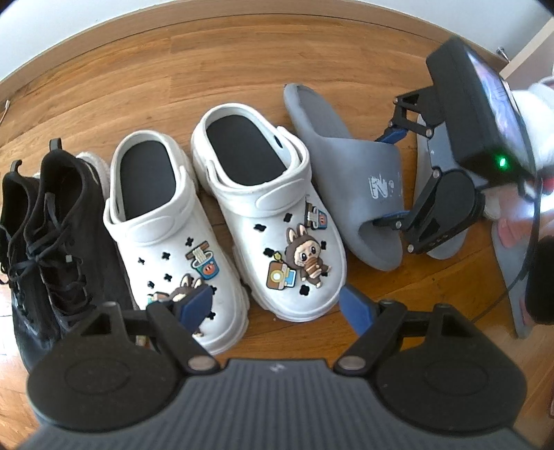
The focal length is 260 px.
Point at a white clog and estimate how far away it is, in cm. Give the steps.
Position in the image: (289, 250)
Endpoints: (229, 228), (314, 191)
Size in pixels = sqrt((314 - 229)^2 + (228 - 191)^2) = 93 px
Actual size ≈ 8.2 cm
Distance from the camera = focal length * actual size / size in pixels = 260 * 8.2 / 93 = 22.9 cm
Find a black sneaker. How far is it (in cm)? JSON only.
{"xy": [68, 239], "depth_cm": 17.3}
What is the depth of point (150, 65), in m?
0.333
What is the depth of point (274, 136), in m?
0.244
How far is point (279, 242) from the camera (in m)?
0.209
